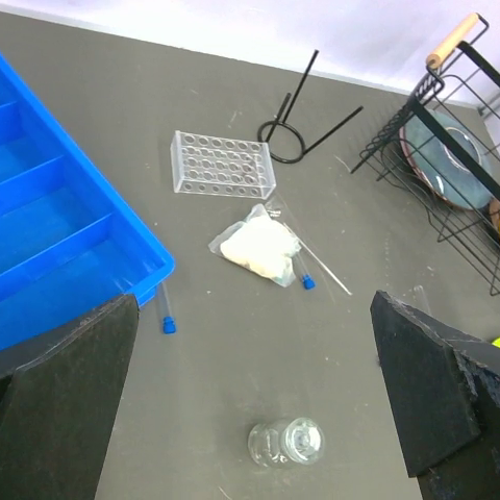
If the robot turned its wrist camera as little as possible so that the blue bin at pixel (26, 239) just slipped out of view, would it turn right or left? -> right
Which side edge of the image, left or right, would the blue bin at pixel (26, 239) reach first if pushed sideways along the shortest route out? -> left
